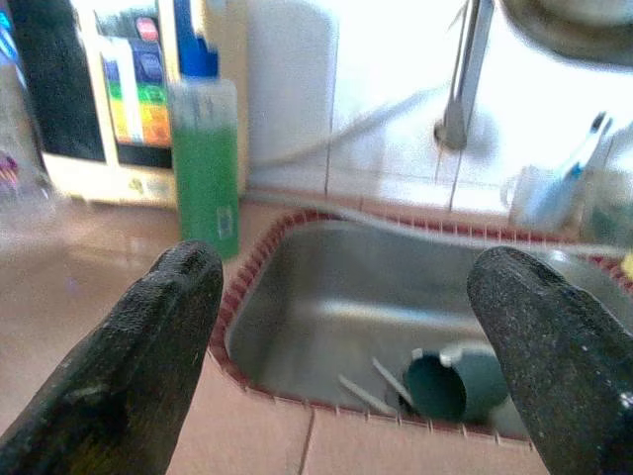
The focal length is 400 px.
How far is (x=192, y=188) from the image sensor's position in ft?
1.15

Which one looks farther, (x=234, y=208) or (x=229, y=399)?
(x=234, y=208)

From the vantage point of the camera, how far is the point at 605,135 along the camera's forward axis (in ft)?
1.47

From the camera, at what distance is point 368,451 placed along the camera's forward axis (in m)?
0.22

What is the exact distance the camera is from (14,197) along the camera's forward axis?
1.430 ft

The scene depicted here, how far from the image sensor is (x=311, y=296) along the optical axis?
541 millimetres

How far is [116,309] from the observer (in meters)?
0.07

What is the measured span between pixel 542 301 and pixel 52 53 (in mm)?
494

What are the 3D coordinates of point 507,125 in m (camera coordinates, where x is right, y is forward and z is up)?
(0.252, 0.530, 0.147)

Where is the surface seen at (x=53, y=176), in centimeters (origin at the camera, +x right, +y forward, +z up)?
(-31.4, 46.6, 6.9)

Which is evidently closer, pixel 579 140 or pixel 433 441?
pixel 433 441

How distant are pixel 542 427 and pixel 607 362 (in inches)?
0.82

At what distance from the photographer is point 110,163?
43.8cm

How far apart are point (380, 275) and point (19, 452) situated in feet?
1.68

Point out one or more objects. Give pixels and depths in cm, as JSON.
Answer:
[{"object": "teal cup", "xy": [441, 380], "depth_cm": 40.8}]

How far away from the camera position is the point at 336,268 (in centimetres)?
54.2

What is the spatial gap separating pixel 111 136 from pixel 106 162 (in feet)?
0.11

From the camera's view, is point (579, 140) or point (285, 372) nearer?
point (285, 372)
